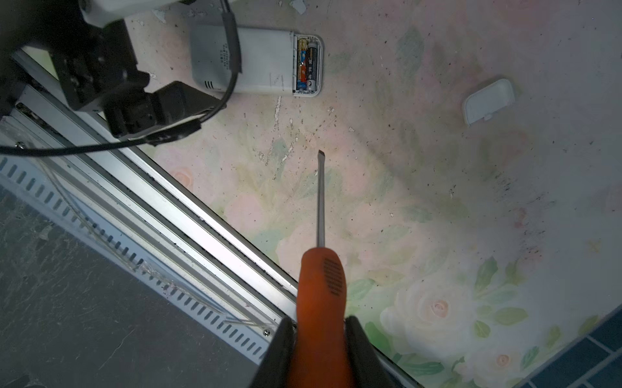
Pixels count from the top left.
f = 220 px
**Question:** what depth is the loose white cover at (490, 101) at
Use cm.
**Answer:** Somewhere near 25.4cm.

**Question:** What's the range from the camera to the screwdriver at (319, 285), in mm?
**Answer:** I'd estimate 89mm.

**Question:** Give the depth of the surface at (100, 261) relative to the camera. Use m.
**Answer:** Looks like 0.281m.

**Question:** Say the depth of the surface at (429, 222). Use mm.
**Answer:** The surface at (429, 222) sits about 289mm away.

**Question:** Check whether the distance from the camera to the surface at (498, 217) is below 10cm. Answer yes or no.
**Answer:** No

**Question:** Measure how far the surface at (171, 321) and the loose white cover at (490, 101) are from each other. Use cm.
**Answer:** Close to 48.6cm.

